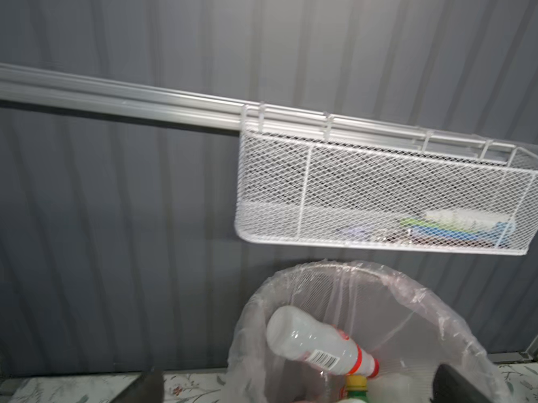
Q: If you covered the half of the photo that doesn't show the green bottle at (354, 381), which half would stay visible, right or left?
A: right
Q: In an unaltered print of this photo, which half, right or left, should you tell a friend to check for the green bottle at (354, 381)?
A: right
